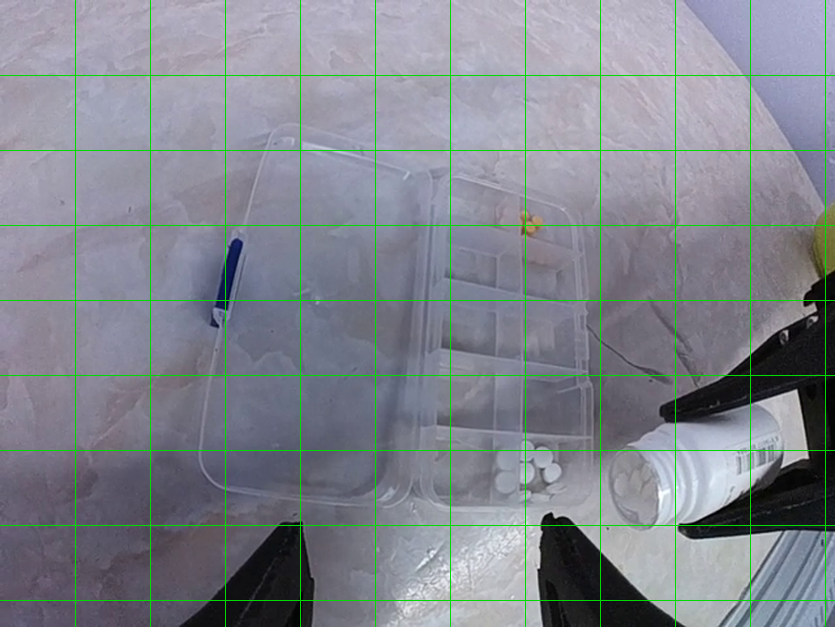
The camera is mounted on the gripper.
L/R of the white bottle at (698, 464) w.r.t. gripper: right
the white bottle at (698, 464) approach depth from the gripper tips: 0.6 inches
